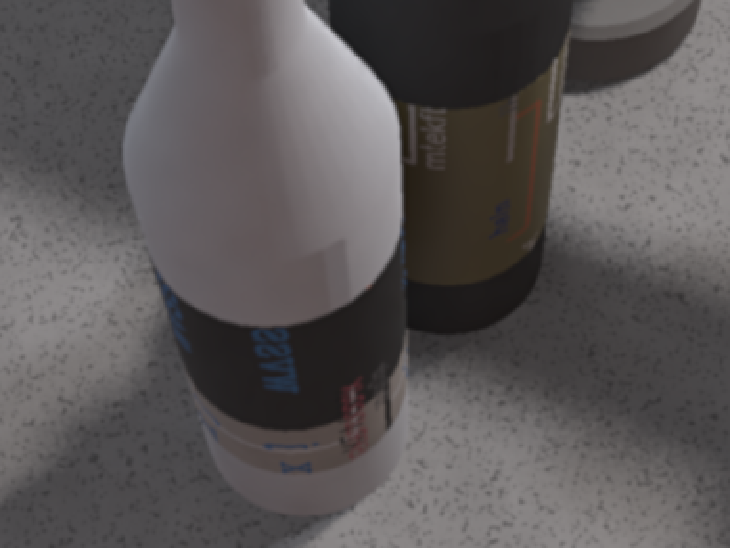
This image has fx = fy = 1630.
Comparing how far the bottle located at <267, 179> and point <315, 370> are from the camera, the nearer is the bottle located at <267, 179>.
The range from the camera to point <313, 2> is 704 mm.
Measured from the camera, point <280, 458> is 544 mm away.
From where the picture was taken, point <366, 533> is about 585 mm away.
The camera sees point <479, 102> at a depth of 490 mm.
